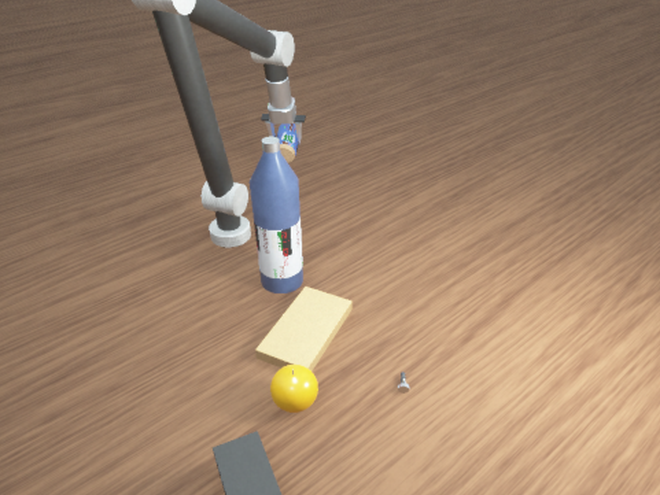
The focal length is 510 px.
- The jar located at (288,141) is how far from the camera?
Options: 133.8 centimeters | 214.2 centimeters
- 133.8 centimeters
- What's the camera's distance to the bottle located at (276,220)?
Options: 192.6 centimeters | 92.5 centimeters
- 92.5 centimeters
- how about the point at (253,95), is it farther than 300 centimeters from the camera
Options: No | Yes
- No
